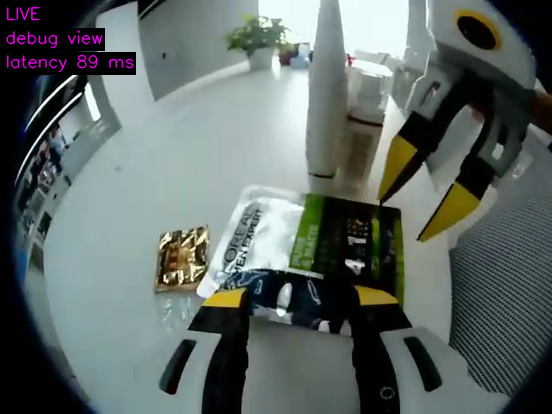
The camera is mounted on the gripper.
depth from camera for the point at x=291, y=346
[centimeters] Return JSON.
{"value_cm": 10.1}
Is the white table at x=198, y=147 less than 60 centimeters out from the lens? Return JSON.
{"value": true}
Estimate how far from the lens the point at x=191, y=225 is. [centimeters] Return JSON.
{"value_cm": 16.5}
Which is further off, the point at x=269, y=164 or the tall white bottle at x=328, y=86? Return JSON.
{"value": "point at x=269, y=164"}
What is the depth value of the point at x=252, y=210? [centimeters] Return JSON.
{"value_cm": 17.0}
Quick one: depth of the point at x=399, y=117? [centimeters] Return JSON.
{"value_cm": 30.0}
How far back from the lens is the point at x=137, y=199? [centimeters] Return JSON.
{"value_cm": 19.6}
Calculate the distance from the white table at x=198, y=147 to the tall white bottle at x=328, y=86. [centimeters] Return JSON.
{"value_cm": 24.3}
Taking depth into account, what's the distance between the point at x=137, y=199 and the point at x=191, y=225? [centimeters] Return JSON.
{"value_cm": 13.2}
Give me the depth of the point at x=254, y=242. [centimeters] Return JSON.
{"value_cm": 14.9}
